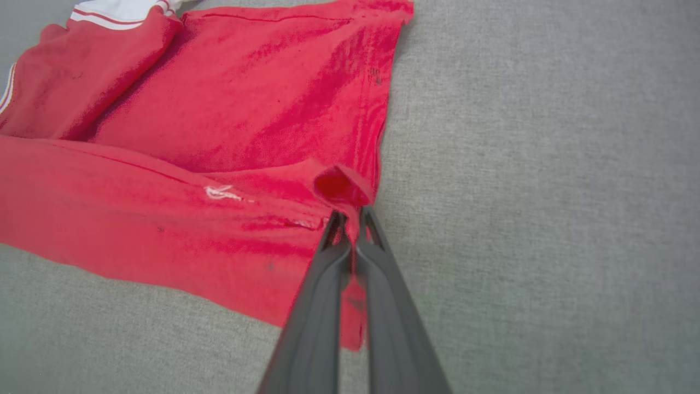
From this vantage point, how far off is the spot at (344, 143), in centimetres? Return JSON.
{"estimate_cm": 16.8}

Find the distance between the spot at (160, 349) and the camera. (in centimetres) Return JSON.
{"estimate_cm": 16.2}

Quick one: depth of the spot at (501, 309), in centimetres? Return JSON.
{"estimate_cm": 13.6}

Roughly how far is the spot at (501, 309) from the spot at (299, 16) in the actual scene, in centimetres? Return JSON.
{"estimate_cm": 24.1}

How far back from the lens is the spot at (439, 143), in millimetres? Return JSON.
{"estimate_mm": 163}

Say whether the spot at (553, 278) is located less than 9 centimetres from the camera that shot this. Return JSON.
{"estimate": false}

